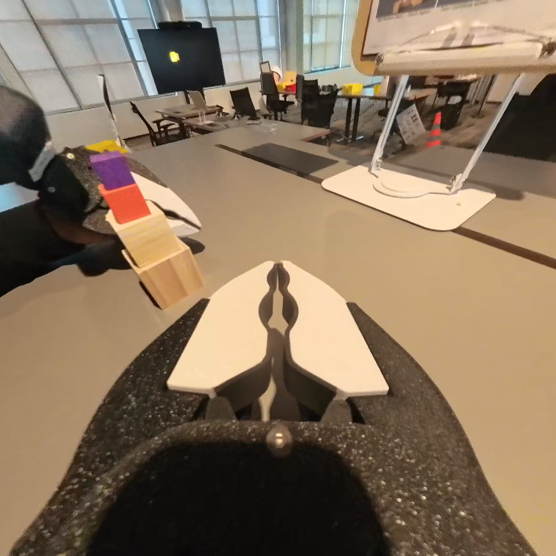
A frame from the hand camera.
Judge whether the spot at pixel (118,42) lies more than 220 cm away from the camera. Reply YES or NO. YES
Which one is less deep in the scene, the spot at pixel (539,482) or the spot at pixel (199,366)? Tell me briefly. Closer: the spot at pixel (199,366)
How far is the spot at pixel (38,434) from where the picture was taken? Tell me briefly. About 16.2 cm.
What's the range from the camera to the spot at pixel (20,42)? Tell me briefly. I'd say 402.2 cm.
